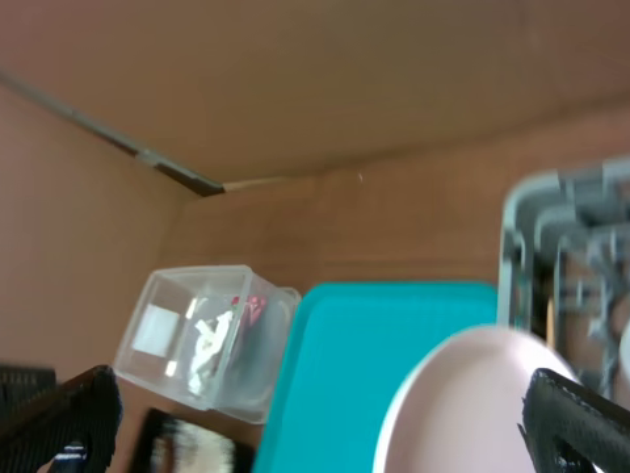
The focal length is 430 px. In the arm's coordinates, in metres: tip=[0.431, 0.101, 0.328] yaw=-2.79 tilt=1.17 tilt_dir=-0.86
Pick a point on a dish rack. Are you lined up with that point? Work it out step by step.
Dish rack: at (610, 225)
Going straight down, the gripper lands: below the image
Offset right in the image ≈ 0.068 m
Offset up in the image ≈ 0.184 m
Image right, in the arm's axes = (cos(yaw), sin(yaw)) = (cos(-2.79), sin(-2.79)) = (-0.939, -0.344)
Image up, in the arm's axes = (-sin(yaw), cos(yaw)) = (0.344, -0.939)
Move = offset right × image right + offset up × image up = 0.068 × (-0.939, -0.344) + 0.184 × (0.344, -0.939) = (-0.001, -0.196) m
New position = tip + move = (0.431, 0.101) + (-0.001, -0.196) = (0.430, -0.095) m
Length of the move = √((-0.001)² + (-0.196)²) = 0.196 m
Lined up (within 0.02 m)? 0.196 ≥ 0.02, so no
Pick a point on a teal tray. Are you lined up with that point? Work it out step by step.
Teal tray: at (369, 327)
Going straight down, the gripper lands: below the image
Offset right in the image ≈ -0.199 m
Offset up in the image ≈ 0.177 m
Image right, in the arm's axes = (cos(yaw), sin(yaw)) = (cos(-2.79), sin(-2.79)) = (-0.939, -0.344)
Image up, in the arm's axes = (-sin(yaw), cos(yaw)) = (0.344, -0.939)
Move = offset right × image right + offset up × image up = -0.199 × (-0.939, -0.344) + 0.177 × (0.344, -0.939) = (0.248, -0.098) m
New position = tip + move = (0.431, 0.101) + (0.248, -0.098) = (0.679, 0.003) m
Length of the move = √(0.248² + (-0.098)²) = 0.267 m
Lined up (within 0.02 m)? 0.267 ≥ 0.02, so no
